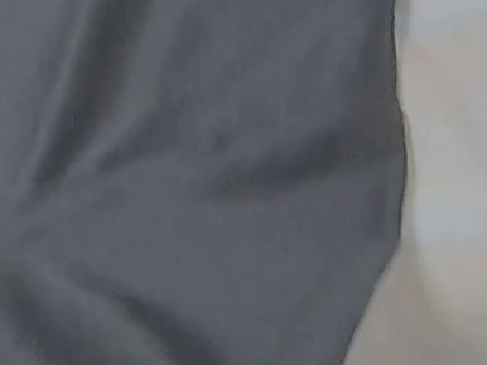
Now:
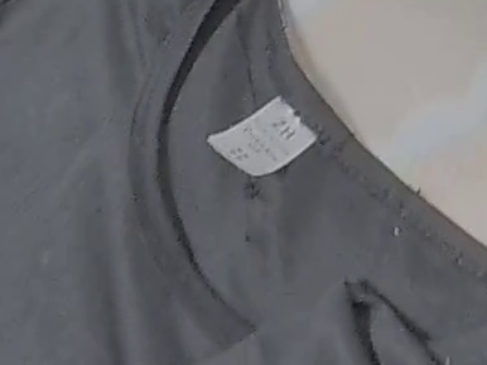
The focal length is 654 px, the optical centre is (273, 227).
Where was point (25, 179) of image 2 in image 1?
out of view
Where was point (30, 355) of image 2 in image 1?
out of view
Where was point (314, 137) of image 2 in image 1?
out of view
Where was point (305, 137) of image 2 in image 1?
out of view
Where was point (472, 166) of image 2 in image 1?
out of view
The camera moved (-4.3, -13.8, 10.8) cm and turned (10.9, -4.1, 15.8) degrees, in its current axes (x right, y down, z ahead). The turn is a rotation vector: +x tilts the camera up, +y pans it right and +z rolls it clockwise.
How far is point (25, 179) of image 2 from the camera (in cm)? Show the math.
Same point in image 1: out of view, so can't triangulate
Estimated depth ≈ 26.4 cm
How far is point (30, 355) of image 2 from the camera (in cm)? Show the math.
Same point in image 1: out of view, so can't triangulate
Estimated depth ≈ 22.7 cm
